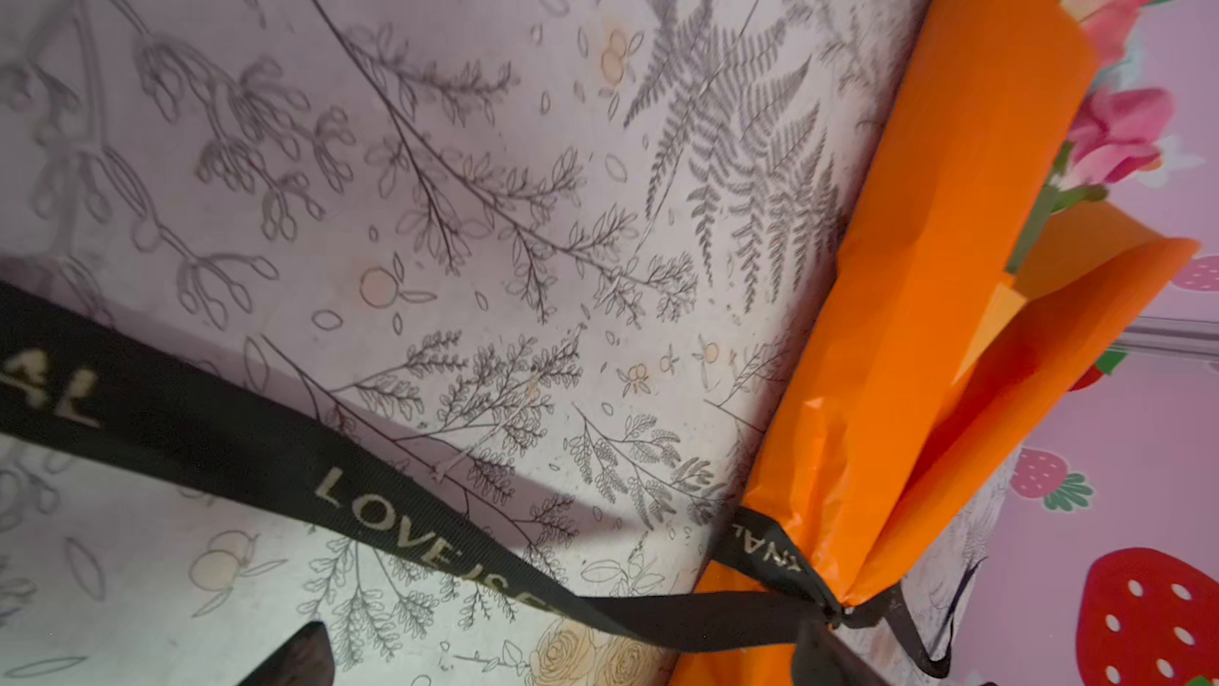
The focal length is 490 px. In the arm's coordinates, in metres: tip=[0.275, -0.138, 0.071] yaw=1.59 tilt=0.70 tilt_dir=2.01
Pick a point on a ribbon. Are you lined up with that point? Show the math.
Ribbon: at (416, 537)
Spot straight below the gripper: (450, 540)
Gap right in the image ≈ -0.008 m
Gap up in the image ≈ 0.003 m
Image right, in the arm's axes = (cos(yaw), sin(yaw)) = (cos(1.59), sin(1.59)) = (-0.019, 1.000)
Image up, in the arm's axes = (-sin(yaw), cos(yaw)) = (-1.000, -0.019)
Move = gap right × image right + gap up × image up = -0.008 × (-0.019, 1.000) + 0.003 × (-1.000, -0.019) = (-0.003, -0.008) m
Goal = tip + move = (0.275, -0.138) + (-0.003, -0.008) = (0.272, -0.146) m
Length of the move = √((-0.003)² + (-0.008)²) = 0.009 m
Lined up (within 0.02 m)? 0.009 < 0.02, so yes
